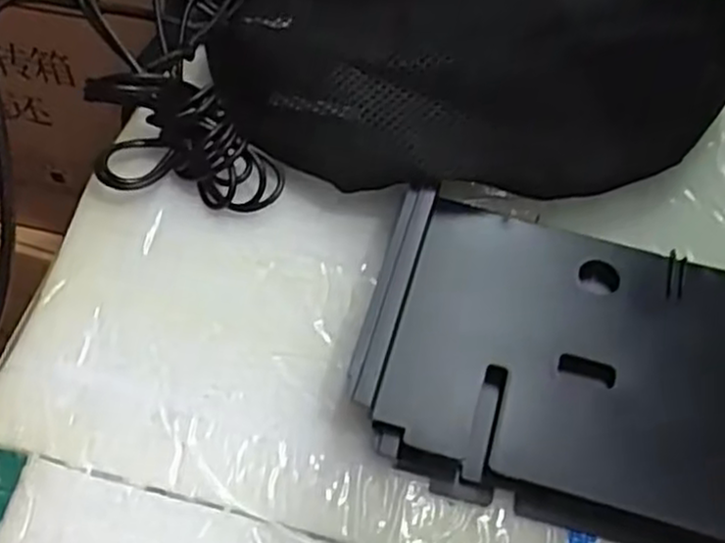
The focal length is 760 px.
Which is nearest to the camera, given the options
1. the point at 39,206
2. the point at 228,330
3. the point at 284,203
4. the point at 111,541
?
the point at 111,541

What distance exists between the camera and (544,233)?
363 millimetres

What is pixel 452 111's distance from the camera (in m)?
0.361

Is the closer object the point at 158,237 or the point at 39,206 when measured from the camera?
the point at 158,237

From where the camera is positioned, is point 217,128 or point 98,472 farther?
point 217,128

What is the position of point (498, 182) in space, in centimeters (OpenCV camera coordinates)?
(6.4, -4.2, 36.5)

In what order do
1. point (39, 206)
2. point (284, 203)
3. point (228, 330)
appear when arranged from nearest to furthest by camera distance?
point (228, 330) < point (284, 203) < point (39, 206)

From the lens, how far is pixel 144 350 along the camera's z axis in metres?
0.340

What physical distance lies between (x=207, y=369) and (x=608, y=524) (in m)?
0.180

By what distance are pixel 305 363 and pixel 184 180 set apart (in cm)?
11.5

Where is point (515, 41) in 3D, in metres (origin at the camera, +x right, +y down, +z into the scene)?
(0.073, -0.110, 0.371)

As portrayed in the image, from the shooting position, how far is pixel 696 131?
394 mm

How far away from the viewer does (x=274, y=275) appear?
0.364 metres

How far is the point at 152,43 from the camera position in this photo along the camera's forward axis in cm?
43.8

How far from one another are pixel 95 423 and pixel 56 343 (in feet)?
0.155

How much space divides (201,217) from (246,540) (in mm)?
161

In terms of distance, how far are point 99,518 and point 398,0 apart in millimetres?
281

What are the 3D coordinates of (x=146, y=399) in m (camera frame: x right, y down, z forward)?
(-0.094, 0.056, 0.324)

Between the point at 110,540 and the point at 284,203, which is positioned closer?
the point at 110,540

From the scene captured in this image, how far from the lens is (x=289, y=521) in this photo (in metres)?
0.302

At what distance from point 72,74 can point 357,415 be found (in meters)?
0.364

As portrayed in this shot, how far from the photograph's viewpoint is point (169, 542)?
294 mm

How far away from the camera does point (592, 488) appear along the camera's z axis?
0.297 metres
